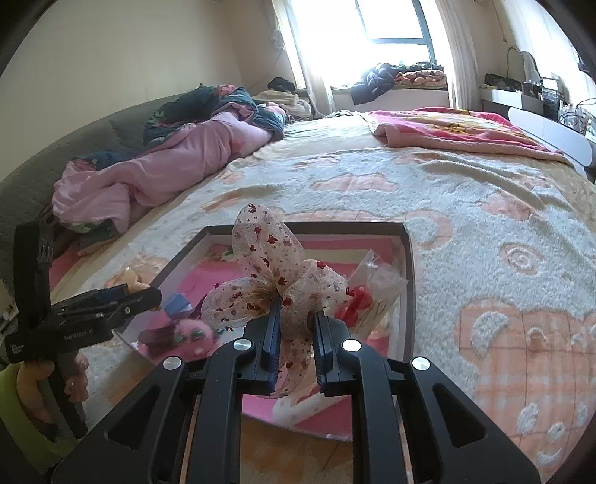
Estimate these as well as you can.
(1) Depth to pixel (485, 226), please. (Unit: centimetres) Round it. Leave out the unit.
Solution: 24
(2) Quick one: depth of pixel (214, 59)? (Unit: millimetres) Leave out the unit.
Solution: 1858
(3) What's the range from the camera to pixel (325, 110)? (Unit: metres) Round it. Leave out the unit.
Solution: 2.21
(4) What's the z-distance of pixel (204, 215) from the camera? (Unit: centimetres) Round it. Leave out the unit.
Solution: 52
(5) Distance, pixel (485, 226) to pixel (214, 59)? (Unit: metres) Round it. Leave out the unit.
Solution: 2.91
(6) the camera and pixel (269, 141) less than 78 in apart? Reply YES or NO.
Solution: YES
